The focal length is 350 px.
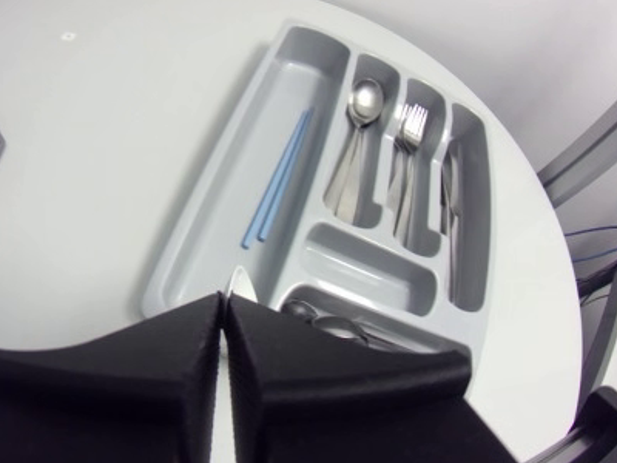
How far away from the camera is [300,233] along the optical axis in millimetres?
265

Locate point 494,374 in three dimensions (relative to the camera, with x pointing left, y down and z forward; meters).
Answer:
(-0.215, 0.156, 0.329)

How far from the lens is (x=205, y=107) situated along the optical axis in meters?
0.34

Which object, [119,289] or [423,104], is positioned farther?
[423,104]

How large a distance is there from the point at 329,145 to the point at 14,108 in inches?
13.27

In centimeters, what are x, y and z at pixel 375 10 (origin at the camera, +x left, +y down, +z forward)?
(-14.1, -38.5, 53.1)

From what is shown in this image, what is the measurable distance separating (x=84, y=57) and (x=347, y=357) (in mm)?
437

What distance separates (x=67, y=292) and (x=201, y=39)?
1.118 ft

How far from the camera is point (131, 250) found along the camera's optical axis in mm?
258

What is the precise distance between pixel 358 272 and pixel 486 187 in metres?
0.19

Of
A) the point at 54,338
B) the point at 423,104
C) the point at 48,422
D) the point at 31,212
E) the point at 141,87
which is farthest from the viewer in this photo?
the point at 423,104

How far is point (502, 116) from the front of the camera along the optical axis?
2.248 ft

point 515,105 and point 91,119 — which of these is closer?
point 91,119

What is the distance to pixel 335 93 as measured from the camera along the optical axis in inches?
13.96

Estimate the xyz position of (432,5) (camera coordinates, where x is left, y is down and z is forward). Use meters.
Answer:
(-0.244, -0.382, 0.500)

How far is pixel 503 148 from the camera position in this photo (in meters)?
0.50

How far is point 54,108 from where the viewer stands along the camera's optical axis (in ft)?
0.92

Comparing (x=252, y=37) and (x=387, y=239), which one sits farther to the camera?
(x=252, y=37)

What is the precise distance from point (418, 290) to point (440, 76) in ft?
1.29

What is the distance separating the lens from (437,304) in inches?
11.20

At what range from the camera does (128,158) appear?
28.9cm

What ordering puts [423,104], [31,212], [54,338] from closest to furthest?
[54,338]
[31,212]
[423,104]

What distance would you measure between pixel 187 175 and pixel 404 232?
22.1 cm
